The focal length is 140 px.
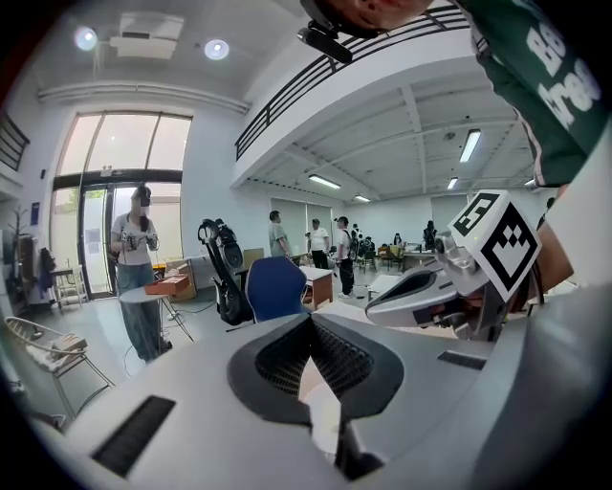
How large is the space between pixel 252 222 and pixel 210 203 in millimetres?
1155

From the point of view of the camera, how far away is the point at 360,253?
245.6 centimetres

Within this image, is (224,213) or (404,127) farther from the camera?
(224,213)

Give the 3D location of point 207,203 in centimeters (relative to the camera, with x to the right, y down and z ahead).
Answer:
(-230.1, -94.2, 287.1)

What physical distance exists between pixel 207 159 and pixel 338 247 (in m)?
3.617

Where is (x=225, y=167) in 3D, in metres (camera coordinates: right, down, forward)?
(-2.044, -1.927, 3.070)

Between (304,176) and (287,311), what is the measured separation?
3.390 metres

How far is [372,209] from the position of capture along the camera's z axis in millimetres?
5334

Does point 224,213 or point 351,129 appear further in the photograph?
point 224,213

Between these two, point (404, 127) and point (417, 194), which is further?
point (417, 194)

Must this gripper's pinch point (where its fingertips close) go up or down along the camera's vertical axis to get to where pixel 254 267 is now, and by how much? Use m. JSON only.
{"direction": "down", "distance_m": 0.100}

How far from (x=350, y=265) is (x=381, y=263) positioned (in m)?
3.141

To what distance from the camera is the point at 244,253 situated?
3.396 m

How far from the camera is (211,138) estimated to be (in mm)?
2731

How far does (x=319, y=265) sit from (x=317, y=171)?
2185 millimetres

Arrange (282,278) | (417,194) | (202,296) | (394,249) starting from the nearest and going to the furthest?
(282,278), (202,296), (394,249), (417,194)

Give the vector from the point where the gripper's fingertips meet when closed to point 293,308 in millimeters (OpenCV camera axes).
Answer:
(-113, 417, 893)

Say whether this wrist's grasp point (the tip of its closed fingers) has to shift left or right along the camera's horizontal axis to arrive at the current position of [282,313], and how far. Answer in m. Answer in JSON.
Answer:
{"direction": "left", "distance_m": 0.184}

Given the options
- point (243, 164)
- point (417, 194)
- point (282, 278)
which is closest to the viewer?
point (282, 278)

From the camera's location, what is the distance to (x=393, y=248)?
3758mm

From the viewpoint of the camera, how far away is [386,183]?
13.466ft

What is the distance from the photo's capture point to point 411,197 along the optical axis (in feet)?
14.952

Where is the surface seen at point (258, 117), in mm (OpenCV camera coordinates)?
(-1011, -2641, 2347)

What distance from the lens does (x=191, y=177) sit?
2582 mm

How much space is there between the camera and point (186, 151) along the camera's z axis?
7.928ft

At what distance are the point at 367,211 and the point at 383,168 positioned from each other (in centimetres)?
239.4

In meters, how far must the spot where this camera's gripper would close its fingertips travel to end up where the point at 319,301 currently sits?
1.720
